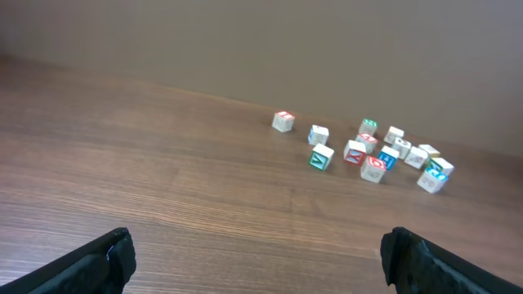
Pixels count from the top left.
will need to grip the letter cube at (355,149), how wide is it 4 centimeters
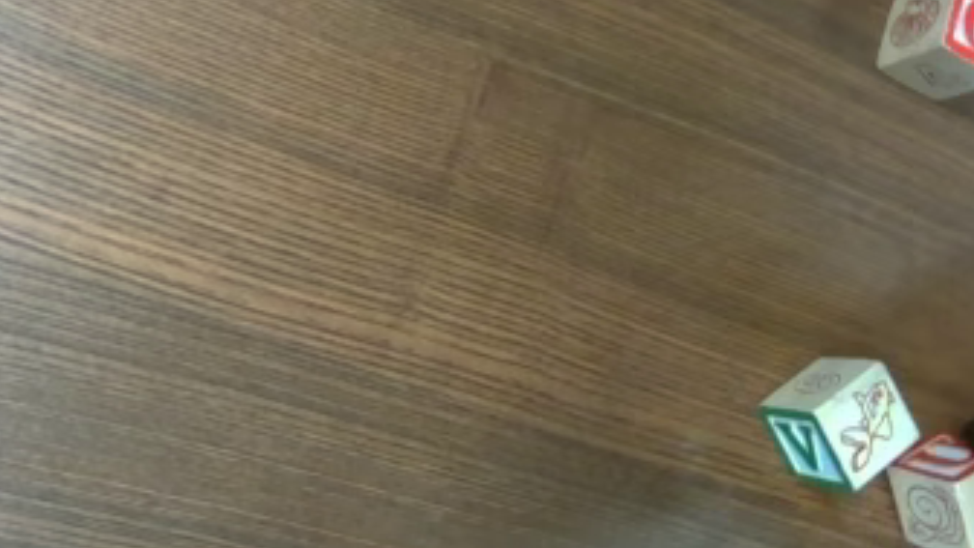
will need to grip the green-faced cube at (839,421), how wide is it 4 centimeters
